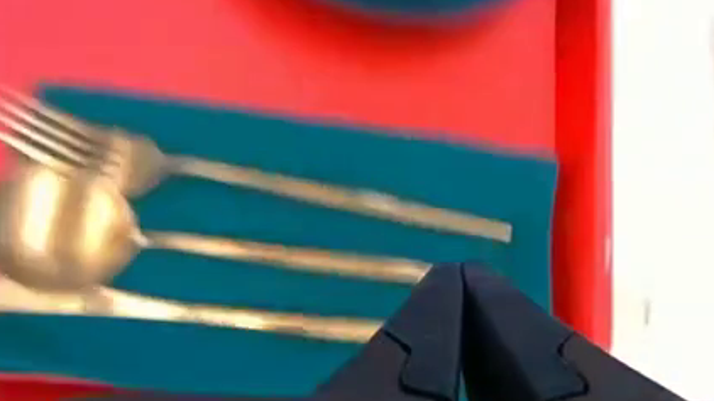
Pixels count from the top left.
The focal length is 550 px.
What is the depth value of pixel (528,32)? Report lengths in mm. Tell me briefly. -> Looks like 295 mm.
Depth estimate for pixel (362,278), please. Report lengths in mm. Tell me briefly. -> Pixel (362,278) sits about 244 mm away.
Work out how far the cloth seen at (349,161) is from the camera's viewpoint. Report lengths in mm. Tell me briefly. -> Somewhere near 254 mm.
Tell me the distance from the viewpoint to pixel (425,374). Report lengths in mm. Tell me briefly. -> Pixel (425,374) sits about 62 mm away.
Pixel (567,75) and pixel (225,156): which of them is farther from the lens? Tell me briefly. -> My answer is pixel (567,75).
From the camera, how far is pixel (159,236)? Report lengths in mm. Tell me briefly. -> 232 mm.
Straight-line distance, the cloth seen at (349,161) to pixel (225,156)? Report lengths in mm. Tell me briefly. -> Somewhere around 55 mm.
